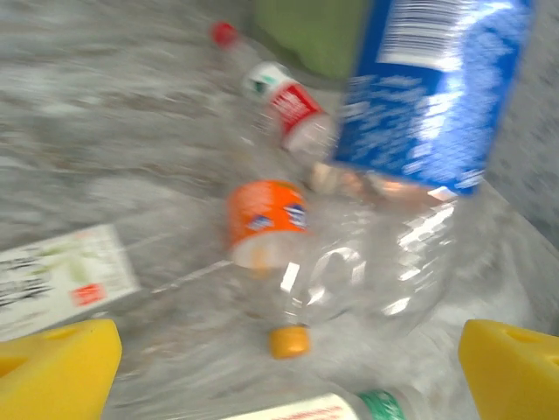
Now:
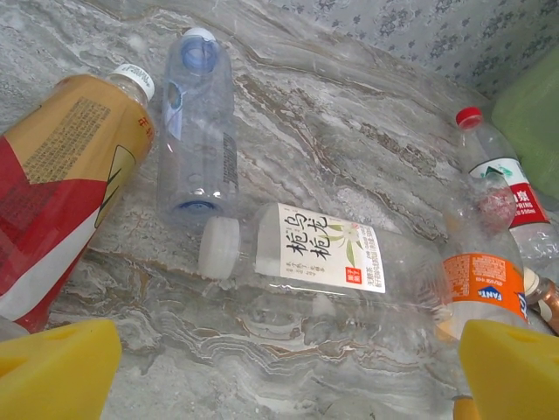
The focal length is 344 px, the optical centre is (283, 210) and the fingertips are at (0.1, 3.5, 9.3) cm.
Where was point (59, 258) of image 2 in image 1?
out of view
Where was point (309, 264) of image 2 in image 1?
[21, 316]
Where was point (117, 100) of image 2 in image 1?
out of view
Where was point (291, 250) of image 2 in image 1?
out of view
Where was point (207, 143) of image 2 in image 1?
out of view
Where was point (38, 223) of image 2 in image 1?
out of view
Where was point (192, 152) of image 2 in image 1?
out of view
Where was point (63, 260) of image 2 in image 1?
out of view
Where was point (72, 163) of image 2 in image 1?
out of view
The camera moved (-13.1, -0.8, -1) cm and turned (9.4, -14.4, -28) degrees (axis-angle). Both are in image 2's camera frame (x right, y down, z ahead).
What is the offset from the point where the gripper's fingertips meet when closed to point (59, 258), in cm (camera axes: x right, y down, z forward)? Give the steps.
In image 1: out of view, so can't triangulate
Estimated depth ≈ 15.1 cm
Right of the camera ≈ -10.0 cm
Down from the camera ≈ 2.1 cm
From the fingertips = (right, down, depth) - fingertips = (-10.0, 2.1, 15.1) - (0.1, 3.5, 9.3) = (-10.1, -1.4, 5.8) cm
Between the fingers? no
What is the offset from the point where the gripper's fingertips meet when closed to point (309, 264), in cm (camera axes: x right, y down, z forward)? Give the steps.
In image 1: (21, 316)
Lens distortion: small
Corrected for the turn = (21, 316) rotated by (-9.4, 14.4, 28) degrees = (102, 254)
Disparity in x = 102 - 309 = -207 px
Pixels from centre = 102 - 283 = -181 px
Depth = (focal length · move right - pixels from centre · move ahead) / disparity = (344 · (-13.1) - (-181) · (-1)) / (-207) = (-4506.4 - 181) / (-207) = -4687.4 / (-207) = 22.6 cm
Right of the camera = (x - centre x) · depth / focal length = (309 - 283) · 22.6 / 344 = 1.7 cm
Down from the camera = (y - centre y) · depth / focal length = (264 - 210) · 22.6 / 344 = 3.5 cm
From the fingertips = (right, down, depth) - fingertips = (1.7, 3.5, 22.6) - (0.1, 3.5, 9.3) = (1.6, 0.0, 13.3) cm
Between the fingers? no
